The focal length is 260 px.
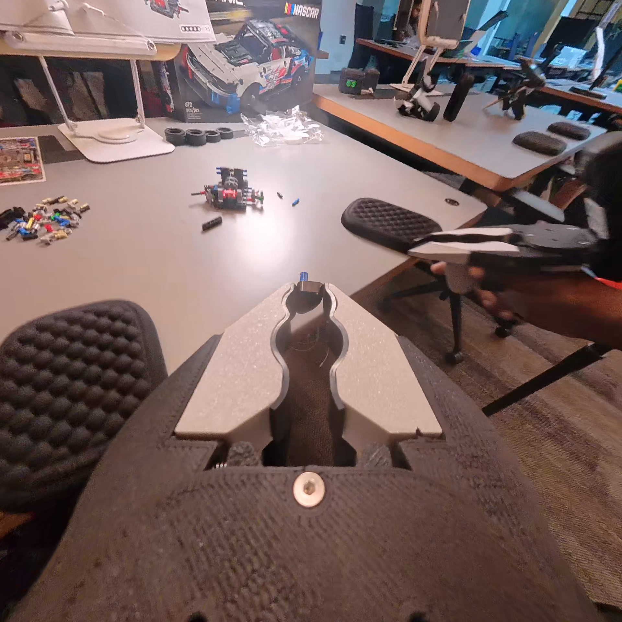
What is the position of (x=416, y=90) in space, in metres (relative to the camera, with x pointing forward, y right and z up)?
(0.800, 0.323, 0.677)

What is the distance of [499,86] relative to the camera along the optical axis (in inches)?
170.71

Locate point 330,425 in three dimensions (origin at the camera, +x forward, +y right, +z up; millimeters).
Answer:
(958, 73, -419)

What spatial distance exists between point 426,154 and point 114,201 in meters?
0.703

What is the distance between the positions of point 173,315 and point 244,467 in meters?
0.291

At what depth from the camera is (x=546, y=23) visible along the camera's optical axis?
473.5 centimetres

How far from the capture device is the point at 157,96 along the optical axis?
0.732 m

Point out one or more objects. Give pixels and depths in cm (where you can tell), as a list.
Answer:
- set box (249, 67): 67.6 cm
- booklet stand (114, 138): 55.8 cm
- blue pin (304, 277)
- partly built lego assembly (230, 194): 44.8 cm

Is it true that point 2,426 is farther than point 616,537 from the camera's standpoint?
No

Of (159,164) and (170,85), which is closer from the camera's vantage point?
(159,164)

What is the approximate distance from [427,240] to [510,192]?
656 millimetres

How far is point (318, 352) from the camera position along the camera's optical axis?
114.8 cm

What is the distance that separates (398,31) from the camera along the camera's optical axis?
3259 mm

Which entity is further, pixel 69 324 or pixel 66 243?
pixel 66 243

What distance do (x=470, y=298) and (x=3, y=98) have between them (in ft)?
9.736

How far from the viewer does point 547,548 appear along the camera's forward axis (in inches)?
1.82

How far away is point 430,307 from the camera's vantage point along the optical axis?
4.672ft

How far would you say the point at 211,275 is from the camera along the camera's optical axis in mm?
356
